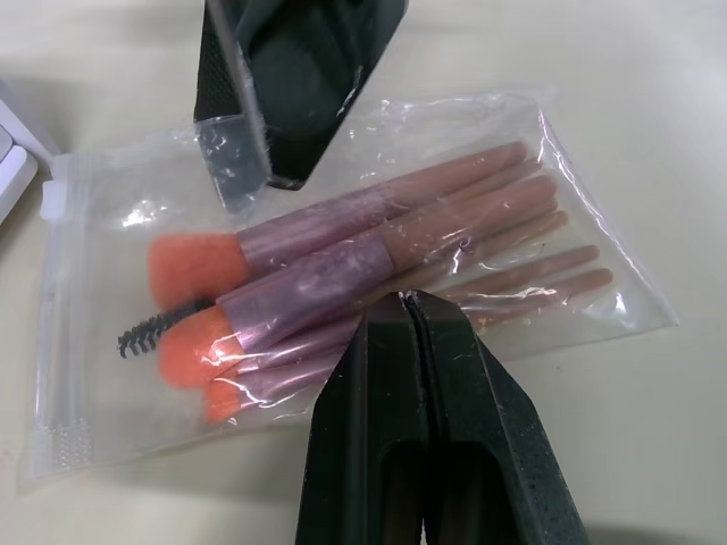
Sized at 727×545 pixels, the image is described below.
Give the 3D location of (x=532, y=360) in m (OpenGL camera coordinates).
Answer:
(0.038, -0.021, -0.100)

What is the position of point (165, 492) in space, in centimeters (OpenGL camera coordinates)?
(-4.3, -4.9, -9.4)

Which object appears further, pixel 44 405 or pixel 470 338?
pixel 44 405

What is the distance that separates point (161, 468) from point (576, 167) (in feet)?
0.443

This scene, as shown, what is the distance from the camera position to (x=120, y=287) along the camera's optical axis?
119mm

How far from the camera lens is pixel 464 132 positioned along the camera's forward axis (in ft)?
0.461

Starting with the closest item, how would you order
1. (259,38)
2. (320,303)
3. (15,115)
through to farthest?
(259,38) < (320,303) < (15,115)

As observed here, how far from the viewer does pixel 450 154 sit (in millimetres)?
135

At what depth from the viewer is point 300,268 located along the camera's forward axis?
10.4 centimetres

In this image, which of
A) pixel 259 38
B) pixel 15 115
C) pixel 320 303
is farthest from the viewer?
pixel 15 115

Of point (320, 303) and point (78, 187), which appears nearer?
point (320, 303)

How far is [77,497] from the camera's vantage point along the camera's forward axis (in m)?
0.096

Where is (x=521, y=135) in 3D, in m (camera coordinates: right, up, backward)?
(0.050, 0.041, -0.138)

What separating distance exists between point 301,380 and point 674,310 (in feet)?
0.293

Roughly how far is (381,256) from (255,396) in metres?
0.042

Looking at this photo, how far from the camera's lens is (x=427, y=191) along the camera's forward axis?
0.117m

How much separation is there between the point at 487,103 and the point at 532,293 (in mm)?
74

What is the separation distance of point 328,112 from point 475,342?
4.3 cm

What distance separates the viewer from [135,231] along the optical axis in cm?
12.8

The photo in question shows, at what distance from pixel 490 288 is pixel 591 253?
31 millimetres

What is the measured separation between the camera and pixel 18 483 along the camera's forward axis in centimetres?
9.9

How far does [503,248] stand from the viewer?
0.111 meters
